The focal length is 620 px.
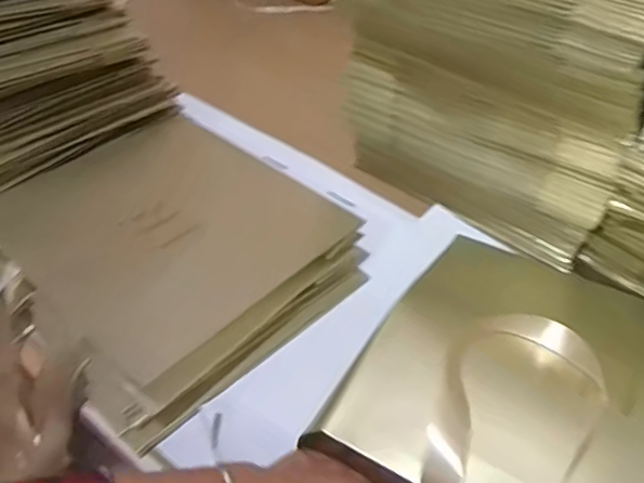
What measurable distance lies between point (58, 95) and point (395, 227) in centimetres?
41.0

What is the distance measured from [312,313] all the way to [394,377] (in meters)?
0.18

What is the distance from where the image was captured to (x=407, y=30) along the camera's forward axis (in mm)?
598

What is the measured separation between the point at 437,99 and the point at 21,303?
0.47m

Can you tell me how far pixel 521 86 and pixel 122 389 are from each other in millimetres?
449

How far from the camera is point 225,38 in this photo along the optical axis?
0.99 meters

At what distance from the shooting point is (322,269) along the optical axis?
634mm

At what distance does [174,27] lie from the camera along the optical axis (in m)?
0.98

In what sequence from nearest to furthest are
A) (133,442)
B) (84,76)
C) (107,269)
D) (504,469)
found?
(504,469), (133,442), (107,269), (84,76)

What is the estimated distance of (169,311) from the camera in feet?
1.99

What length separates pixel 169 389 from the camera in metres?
0.55

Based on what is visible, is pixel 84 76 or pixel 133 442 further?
pixel 84 76

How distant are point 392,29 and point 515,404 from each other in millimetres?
370

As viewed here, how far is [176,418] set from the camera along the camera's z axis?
0.56 metres

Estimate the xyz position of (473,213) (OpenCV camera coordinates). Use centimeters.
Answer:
(18.2, -3.3, 74.6)

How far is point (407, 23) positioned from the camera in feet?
1.93

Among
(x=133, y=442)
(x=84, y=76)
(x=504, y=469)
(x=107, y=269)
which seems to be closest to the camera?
(x=504, y=469)

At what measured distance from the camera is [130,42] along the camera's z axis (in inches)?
28.18

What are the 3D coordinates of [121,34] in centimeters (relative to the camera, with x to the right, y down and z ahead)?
(-23.1, -23.9, 70.9)

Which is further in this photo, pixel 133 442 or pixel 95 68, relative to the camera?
pixel 95 68

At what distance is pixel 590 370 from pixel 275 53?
77.2 cm

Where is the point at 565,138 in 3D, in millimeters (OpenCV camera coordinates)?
(232, -98, 595)

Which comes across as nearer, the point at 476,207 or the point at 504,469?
the point at 504,469
